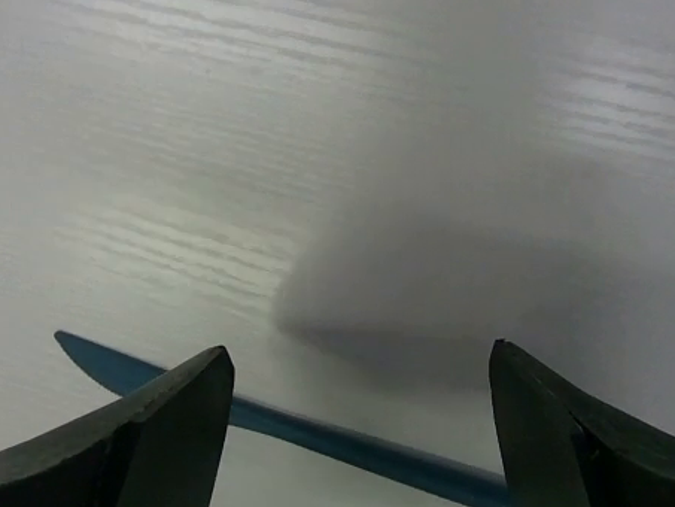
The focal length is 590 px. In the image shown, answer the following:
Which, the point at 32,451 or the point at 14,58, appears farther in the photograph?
the point at 14,58

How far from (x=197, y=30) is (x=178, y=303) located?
7.9cm

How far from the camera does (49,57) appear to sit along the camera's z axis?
0.568ft

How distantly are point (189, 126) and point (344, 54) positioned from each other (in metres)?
0.048

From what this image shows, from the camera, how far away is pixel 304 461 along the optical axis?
0.189m

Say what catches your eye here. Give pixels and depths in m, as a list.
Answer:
- knife (334, 439): 0.182 m

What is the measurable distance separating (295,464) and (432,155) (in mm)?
108

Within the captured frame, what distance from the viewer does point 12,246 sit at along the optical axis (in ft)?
0.641

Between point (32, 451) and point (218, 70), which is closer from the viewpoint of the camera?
point (32, 451)

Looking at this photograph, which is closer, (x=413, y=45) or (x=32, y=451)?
(x=32, y=451)

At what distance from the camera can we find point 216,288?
7.06 inches

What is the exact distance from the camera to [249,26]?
0.510 feet

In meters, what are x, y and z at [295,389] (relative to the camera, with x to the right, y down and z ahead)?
(-0.013, 0.042, 0.182)

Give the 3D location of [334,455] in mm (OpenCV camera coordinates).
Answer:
(-1, 64, 184)

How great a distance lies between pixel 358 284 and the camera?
0.548 feet

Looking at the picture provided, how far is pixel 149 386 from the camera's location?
4.47 inches

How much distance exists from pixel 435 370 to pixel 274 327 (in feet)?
0.162

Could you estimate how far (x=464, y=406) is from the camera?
6.63 inches
